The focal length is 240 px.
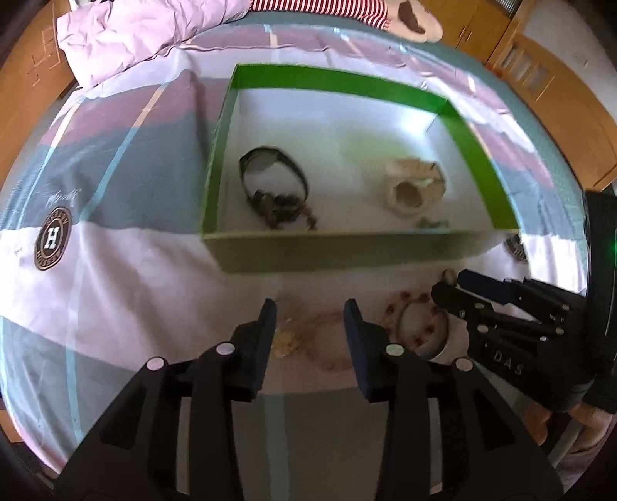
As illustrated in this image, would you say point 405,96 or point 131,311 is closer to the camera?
point 131,311

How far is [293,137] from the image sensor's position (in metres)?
0.25

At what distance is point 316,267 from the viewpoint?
0.605 ft

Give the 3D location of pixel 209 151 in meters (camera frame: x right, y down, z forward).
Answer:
(-0.106, -0.100, 0.225)

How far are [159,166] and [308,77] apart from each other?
7.48 inches

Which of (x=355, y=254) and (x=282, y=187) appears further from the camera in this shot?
(x=282, y=187)

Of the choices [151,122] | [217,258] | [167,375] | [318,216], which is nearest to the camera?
[167,375]

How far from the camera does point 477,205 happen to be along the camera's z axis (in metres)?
0.23

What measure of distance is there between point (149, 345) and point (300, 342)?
0.405 feet

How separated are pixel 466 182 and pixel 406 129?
0.12 meters

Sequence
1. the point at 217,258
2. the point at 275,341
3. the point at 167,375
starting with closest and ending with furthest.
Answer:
the point at 167,375 → the point at 217,258 → the point at 275,341

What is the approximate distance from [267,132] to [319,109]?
0.244ft

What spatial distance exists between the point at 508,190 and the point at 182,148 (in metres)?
0.50

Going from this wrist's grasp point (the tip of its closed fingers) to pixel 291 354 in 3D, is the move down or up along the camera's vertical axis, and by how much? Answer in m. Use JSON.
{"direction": "down", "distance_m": 0.048}

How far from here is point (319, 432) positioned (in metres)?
0.14

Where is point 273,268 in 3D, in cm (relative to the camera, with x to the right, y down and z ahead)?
(-2.6, 1.7, 17.6)

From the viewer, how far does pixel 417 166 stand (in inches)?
7.24

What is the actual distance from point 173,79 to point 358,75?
30.4 cm

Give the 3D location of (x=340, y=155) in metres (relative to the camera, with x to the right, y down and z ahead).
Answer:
(0.036, -0.100, 0.249)

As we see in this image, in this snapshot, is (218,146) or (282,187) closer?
(218,146)

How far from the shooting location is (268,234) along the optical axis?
123 mm

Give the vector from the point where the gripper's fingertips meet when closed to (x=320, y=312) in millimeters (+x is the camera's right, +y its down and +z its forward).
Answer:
(10, 18, 51)

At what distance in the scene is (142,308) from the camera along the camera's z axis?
155 mm

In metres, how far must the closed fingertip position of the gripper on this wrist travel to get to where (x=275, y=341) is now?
0.06

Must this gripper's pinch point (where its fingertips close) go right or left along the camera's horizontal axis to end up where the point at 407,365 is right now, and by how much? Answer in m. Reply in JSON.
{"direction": "right", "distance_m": 0.033}

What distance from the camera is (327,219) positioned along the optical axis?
215mm

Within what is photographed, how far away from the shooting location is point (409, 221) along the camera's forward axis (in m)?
0.23
